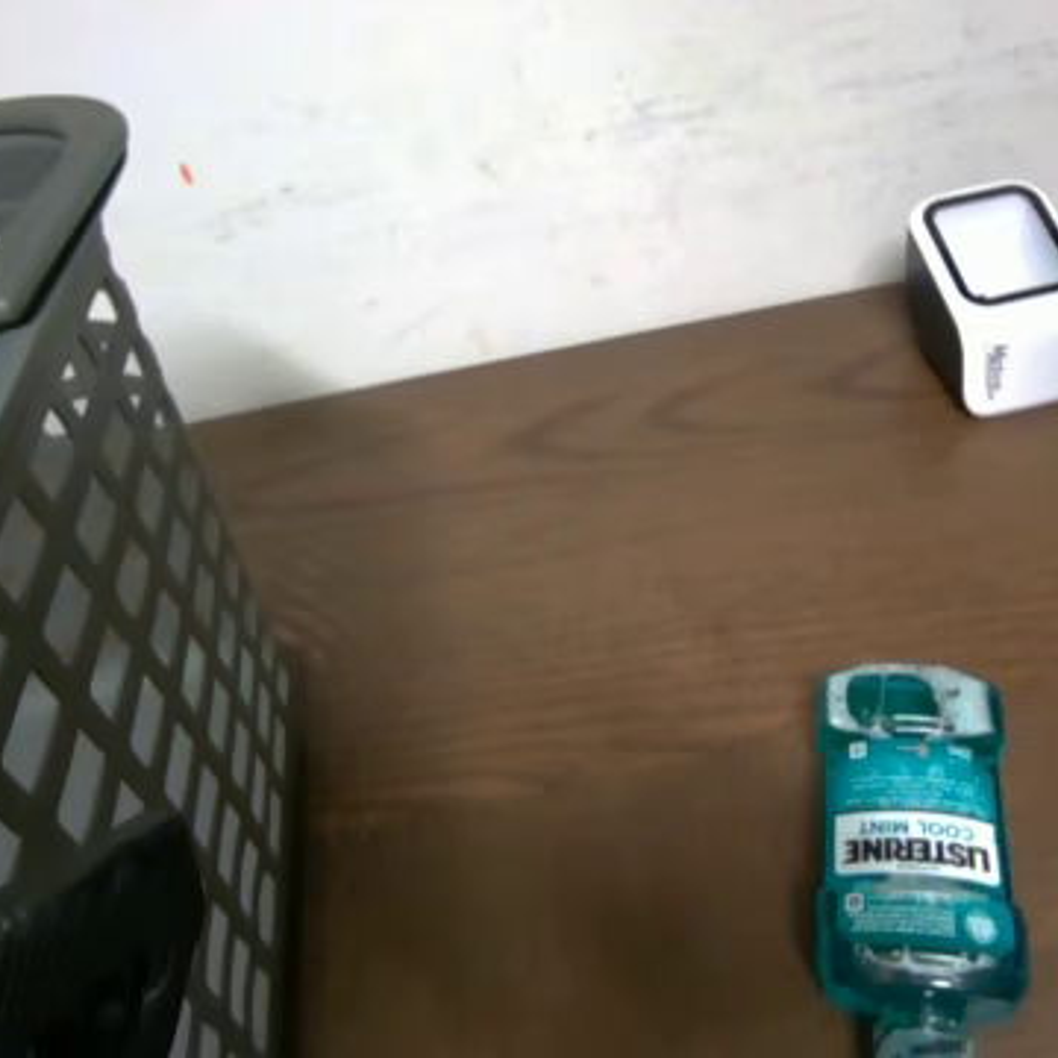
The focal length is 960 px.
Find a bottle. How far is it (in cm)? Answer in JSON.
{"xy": [921, 956], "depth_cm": 31.6}
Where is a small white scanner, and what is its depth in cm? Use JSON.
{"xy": [1006, 295], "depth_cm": 53.2}
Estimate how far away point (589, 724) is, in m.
0.45
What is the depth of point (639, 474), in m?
0.57
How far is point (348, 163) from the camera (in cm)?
57.3
